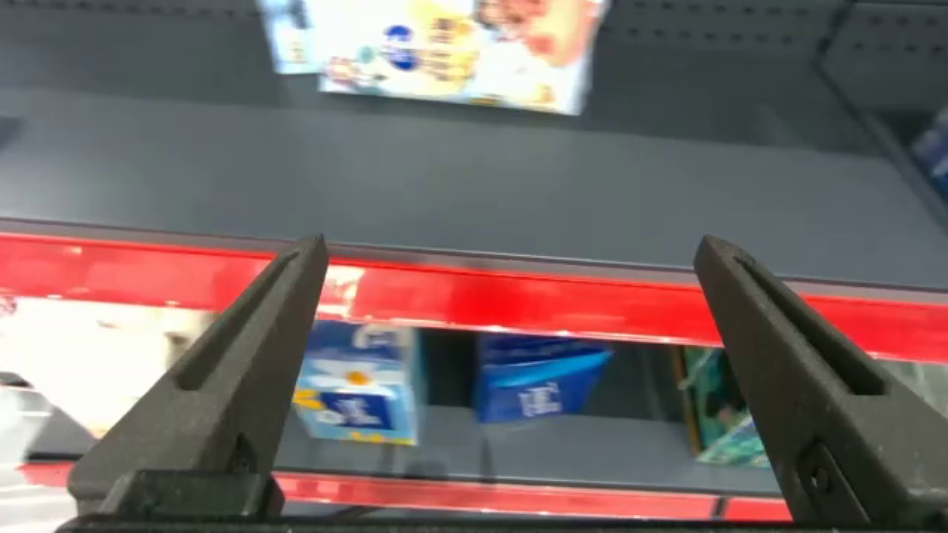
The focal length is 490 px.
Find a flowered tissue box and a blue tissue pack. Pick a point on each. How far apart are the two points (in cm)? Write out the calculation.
Flowered tissue box: pixel (492, 52), depth: about 35.0 cm
Blue tissue pack: pixel (538, 370), depth: about 55.6 cm
Offset across the image: about 27.9 cm
Depth offset = 55.6 - 35.0 = 20.6 cm
Straight-line distance = sqrt(offset across the image^2 + depth offset^2) = sqrt(27.9^2 + 20.6^2) = 34.7 cm
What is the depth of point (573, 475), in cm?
61.6
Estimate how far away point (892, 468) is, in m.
0.066
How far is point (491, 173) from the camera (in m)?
0.339
